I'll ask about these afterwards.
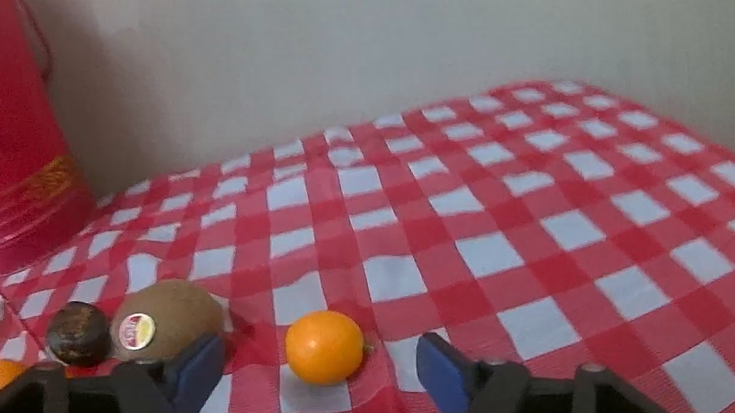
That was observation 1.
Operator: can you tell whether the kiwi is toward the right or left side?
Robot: Left
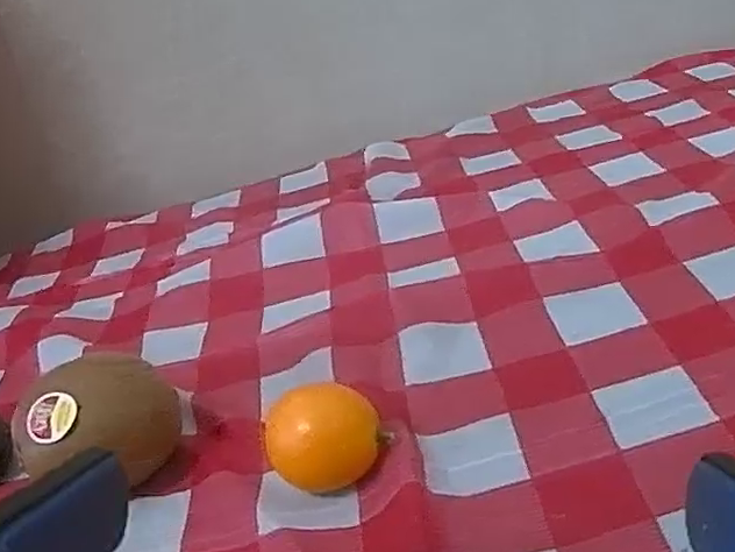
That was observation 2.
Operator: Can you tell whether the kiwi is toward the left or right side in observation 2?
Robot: Left
